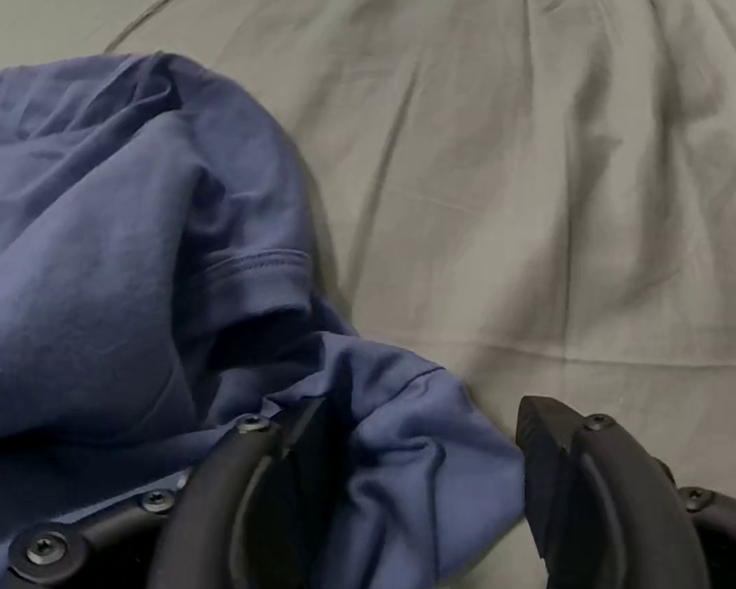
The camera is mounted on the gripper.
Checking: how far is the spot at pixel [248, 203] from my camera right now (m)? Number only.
0.131
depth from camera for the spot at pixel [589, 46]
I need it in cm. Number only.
17.2
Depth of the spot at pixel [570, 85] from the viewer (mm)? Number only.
157
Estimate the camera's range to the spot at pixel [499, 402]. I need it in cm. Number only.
10.8
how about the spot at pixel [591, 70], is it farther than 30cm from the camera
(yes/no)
No.
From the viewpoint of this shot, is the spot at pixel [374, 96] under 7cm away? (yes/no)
No.
